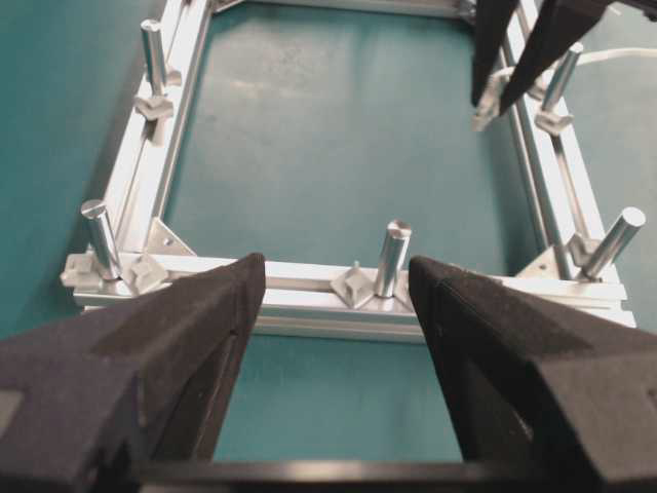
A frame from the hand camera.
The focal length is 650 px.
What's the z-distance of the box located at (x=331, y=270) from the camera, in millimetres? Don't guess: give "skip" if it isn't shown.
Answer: skip
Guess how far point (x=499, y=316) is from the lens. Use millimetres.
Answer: 102 mm.
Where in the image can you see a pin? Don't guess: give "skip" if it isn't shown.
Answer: (x=392, y=258)
